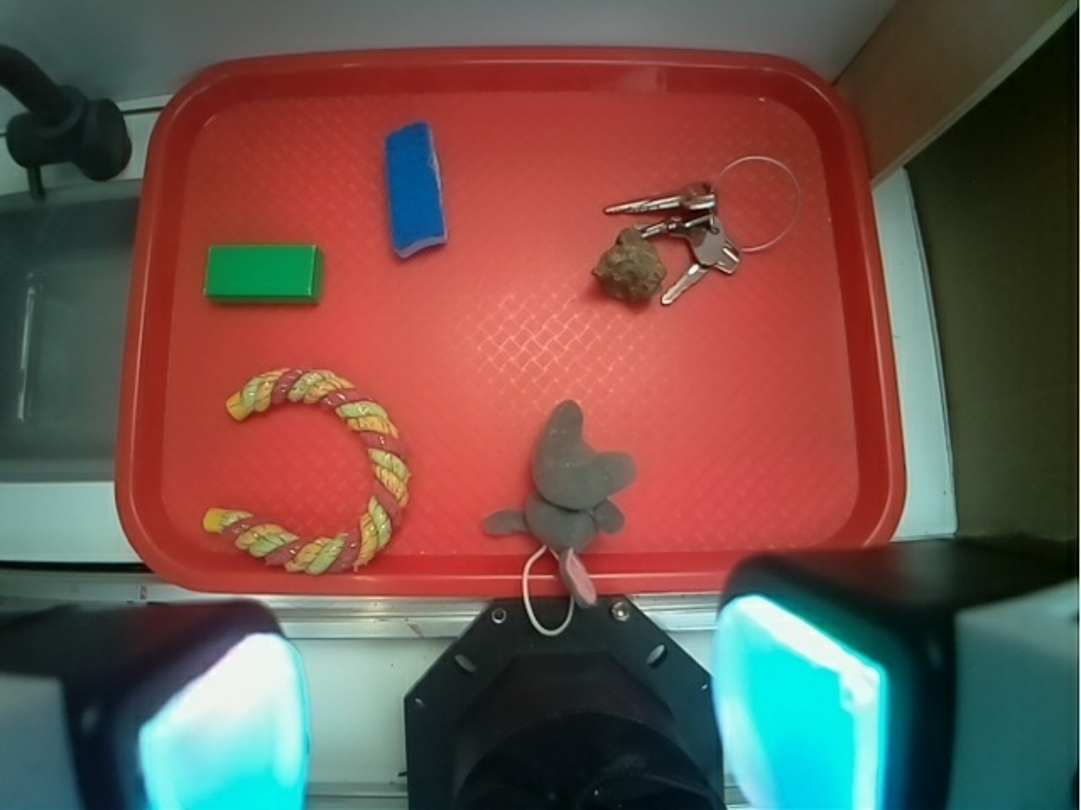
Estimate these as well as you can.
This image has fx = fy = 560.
- Measuring how far the green block at (264, 274) is from the grey plush mouse, with the tape's end hooked on the green block at (264, 274), which way does the tape run across the photo: right or left?
- right
- Suppose the grey plush mouse is centered in the frame; which way should the camera turn to center the green block at (264, 274) instead, right or left?
- left
- Is it a mistake to try to cover the tray at (507, 95) with a cloth cut exactly to the outline of the blue sponge?
- yes
- If both sat the same distance from one lamp, which of the tray at (507, 95) or the blue sponge would cast the smaller shadow?
- the blue sponge
